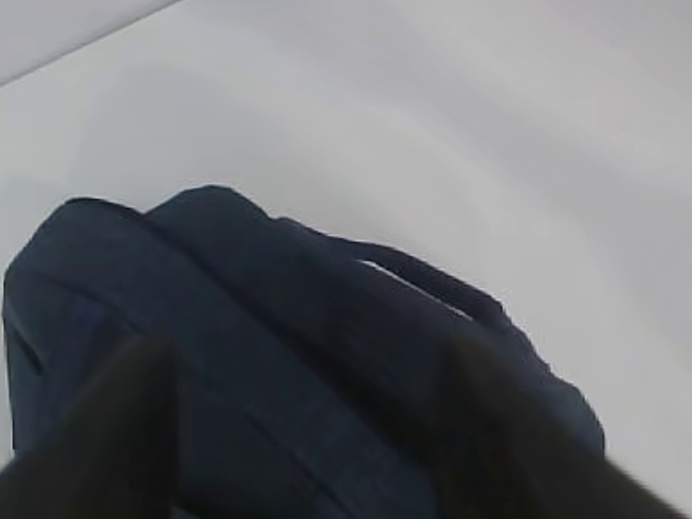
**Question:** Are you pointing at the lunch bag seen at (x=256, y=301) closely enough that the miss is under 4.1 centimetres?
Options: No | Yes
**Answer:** No

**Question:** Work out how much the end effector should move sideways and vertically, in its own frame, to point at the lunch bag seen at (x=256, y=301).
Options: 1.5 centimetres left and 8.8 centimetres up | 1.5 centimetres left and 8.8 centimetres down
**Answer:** 1.5 centimetres left and 8.8 centimetres down

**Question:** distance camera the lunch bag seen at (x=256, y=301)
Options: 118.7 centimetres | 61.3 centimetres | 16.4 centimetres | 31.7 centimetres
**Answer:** 31.7 centimetres

